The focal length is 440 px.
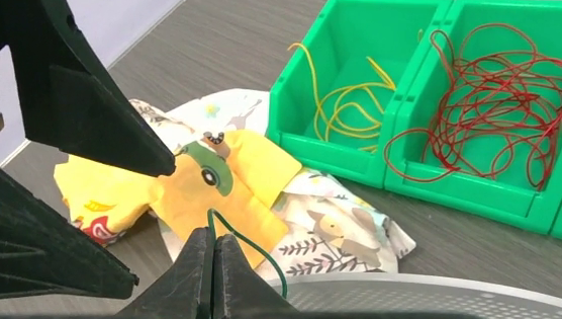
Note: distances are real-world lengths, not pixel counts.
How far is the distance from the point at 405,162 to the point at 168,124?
29.2 centimetres

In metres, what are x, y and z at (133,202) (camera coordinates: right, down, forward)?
(-0.127, 0.036, 0.365)

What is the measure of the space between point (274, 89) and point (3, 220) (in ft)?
1.06

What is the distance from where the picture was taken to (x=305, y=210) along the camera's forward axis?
0.41 metres

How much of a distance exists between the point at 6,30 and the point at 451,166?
0.35 m

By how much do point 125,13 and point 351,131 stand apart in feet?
1.62

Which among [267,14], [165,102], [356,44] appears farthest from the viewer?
[267,14]

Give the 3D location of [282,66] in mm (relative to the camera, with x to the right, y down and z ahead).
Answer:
(0, -115, 557)

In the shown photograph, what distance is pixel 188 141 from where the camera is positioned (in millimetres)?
508

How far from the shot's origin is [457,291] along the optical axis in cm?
17.1

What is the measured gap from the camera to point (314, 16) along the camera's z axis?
595 mm

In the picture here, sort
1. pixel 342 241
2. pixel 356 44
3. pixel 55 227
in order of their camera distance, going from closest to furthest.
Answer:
pixel 55 227, pixel 342 241, pixel 356 44

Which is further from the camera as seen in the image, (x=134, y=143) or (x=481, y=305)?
(x=134, y=143)

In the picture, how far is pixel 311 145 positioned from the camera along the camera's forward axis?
1.369ft

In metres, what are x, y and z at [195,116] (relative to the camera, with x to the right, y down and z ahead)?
(-0.101, -0.050, 0.509)

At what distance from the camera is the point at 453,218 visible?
0.39 m

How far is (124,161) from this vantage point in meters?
0.21

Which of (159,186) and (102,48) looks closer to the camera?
(159,186)

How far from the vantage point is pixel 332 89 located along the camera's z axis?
50.1cm

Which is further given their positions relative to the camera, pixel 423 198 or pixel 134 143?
pixel 423 198

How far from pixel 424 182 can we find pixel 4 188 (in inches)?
11.34

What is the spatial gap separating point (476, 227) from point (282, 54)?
0.31 meters

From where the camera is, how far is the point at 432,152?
421 millimetres
